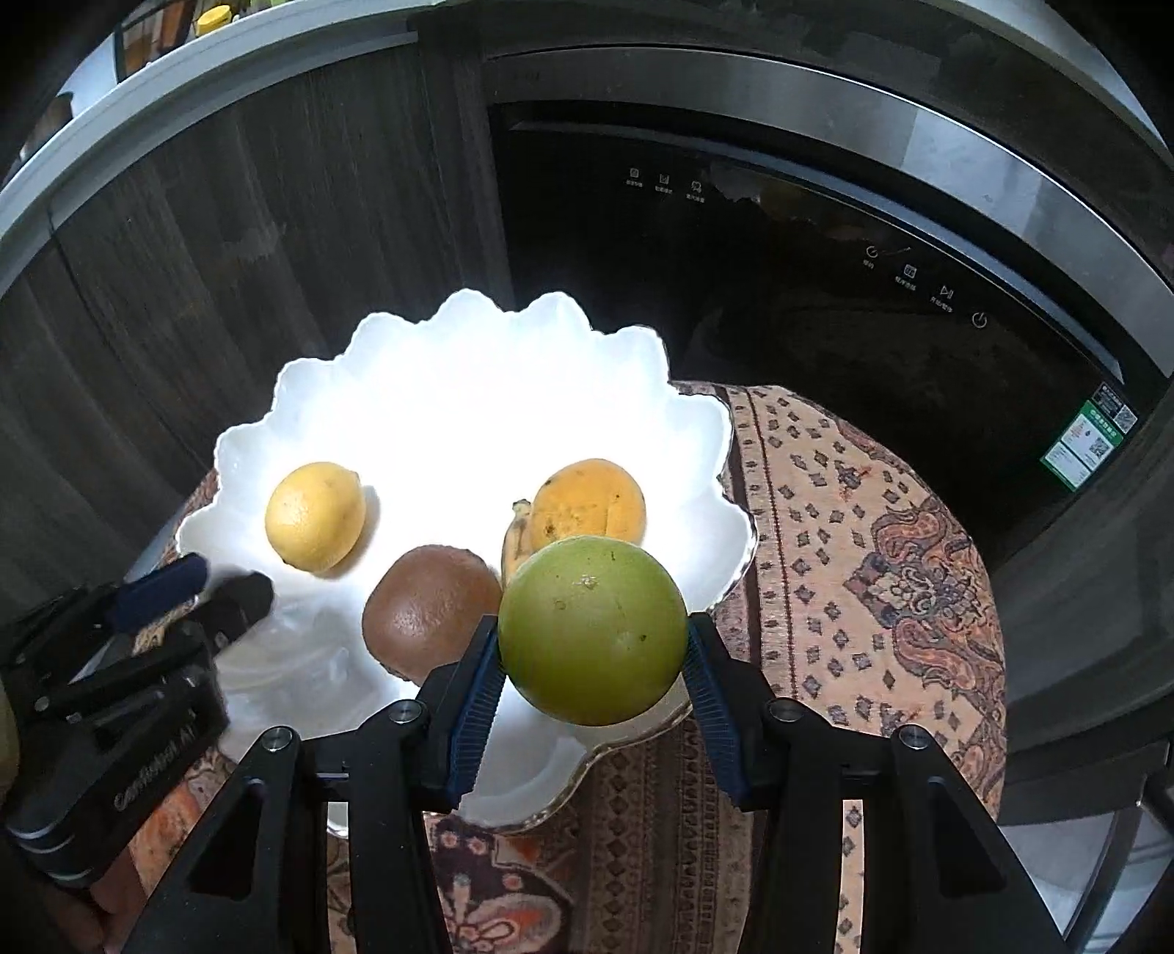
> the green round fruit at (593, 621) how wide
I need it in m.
around 0.04 m
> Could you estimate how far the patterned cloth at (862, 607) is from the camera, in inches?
around 8 in
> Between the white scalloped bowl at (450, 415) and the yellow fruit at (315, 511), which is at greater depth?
the white scalloped bowl
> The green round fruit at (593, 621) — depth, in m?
around 0.09 m
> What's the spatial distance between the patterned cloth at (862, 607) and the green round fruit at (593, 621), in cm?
around 19 cm
